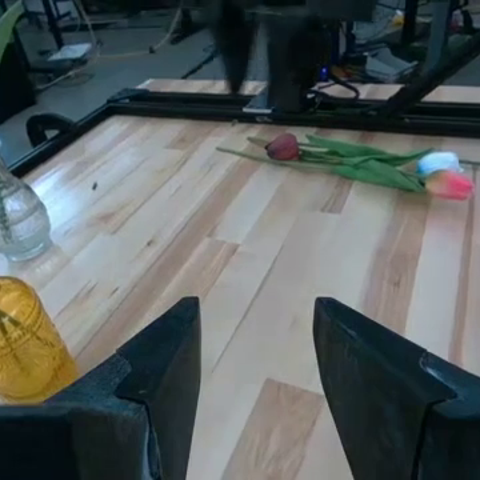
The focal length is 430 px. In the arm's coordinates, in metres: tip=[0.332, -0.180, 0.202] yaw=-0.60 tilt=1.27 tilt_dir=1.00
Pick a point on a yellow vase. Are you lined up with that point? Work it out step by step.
Yellow vase: pixel (14, 348)
Spot straight below the gripper: below the image
Error right in the image ≈ -0.166 m
Error up in the image ≈ 0.119 m
Image right, in the arm's axes = (cos(yaw), sin(yaw)) = (cos(-0.60), sin(-0.60)) = (0.825, -0.565)
Image up, in the arm's axes = (-sin(yaw), cos(yaw)) = (0.565, 0.825)
Move = error right × image right + error up × image up = -0.166 × (0.825, -0.565) + 0.119 × (0.565, 0.825) = (-0.070, 0.192) m
New position = tip + move = (0.332, -0.180) + (-0.070, 0.192) = (0.262, 0.012) m
Length of the move = √((-0.070)² + 0.192²) = 0.204 m
Lined up (within 0.02 m)? 0.204 ≥ 0.02, so no
